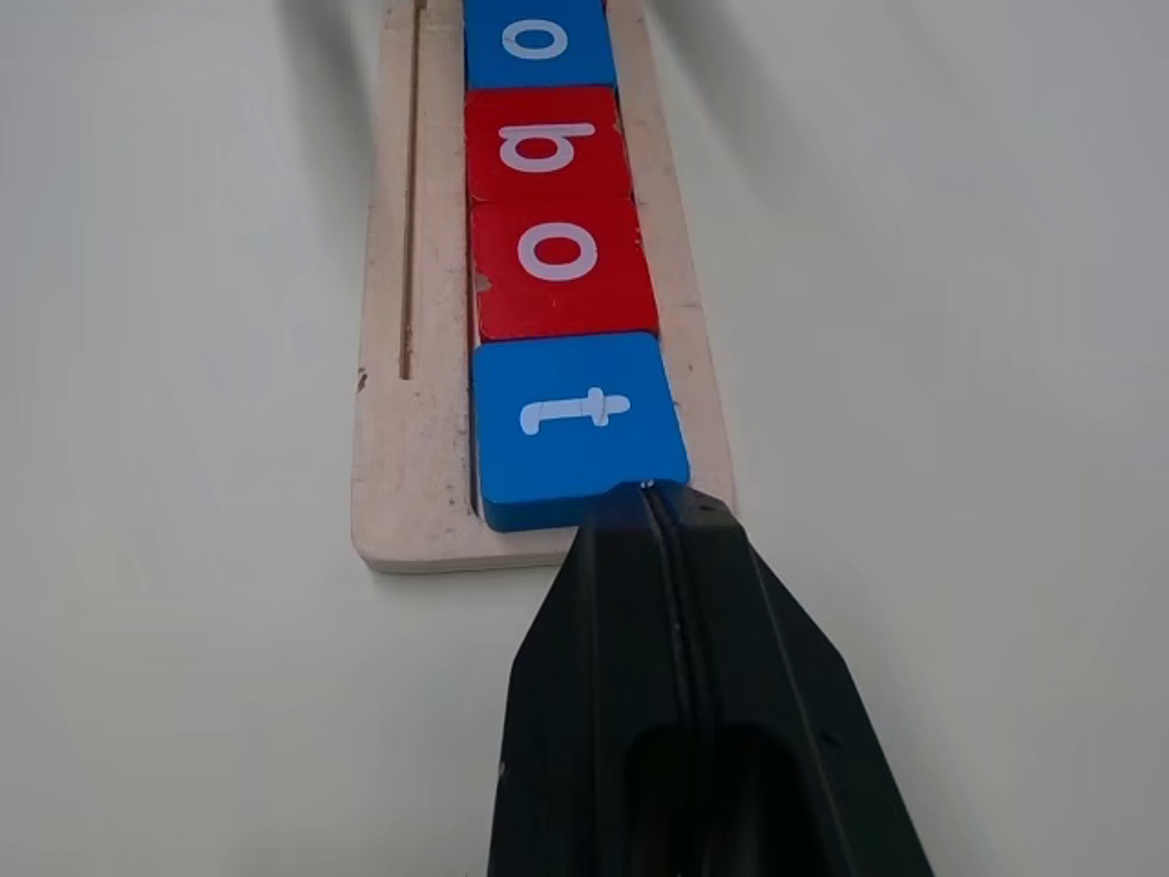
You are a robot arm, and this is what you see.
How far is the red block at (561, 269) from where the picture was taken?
about 0.128 m
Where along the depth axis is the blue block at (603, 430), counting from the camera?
about 0.113 m
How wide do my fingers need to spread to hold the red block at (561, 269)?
about 0.030 m
